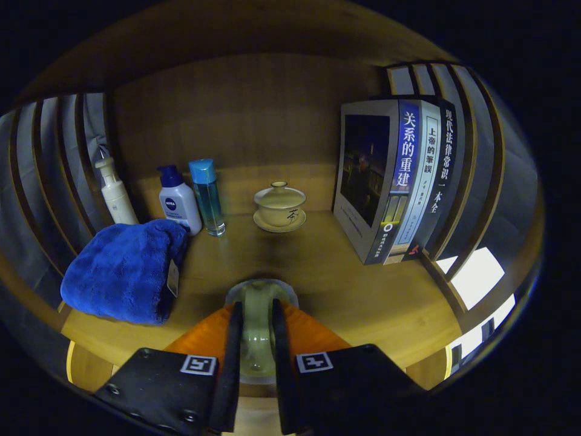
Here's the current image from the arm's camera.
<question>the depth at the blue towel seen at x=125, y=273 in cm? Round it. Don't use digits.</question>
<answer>Fifteen centimetres</answer>
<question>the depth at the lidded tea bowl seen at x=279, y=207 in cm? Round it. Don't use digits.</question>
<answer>Thirty centimetres</answer>
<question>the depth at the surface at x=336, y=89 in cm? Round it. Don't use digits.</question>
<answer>Twenty-nine centimetres</answer>
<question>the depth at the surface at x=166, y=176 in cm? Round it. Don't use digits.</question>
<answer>Twenty-six centimetres</answer>
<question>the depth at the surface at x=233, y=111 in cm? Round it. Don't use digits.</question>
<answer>Twenty-nine centimetres</answer>
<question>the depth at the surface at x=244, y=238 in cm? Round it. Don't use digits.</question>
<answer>Thirty-three centimetres</answer>
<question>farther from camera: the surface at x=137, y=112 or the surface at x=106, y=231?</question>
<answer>The surface at x=137, y=112</answer>
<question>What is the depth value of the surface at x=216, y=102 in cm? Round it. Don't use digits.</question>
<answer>Twenty-seven centimetres</answer>
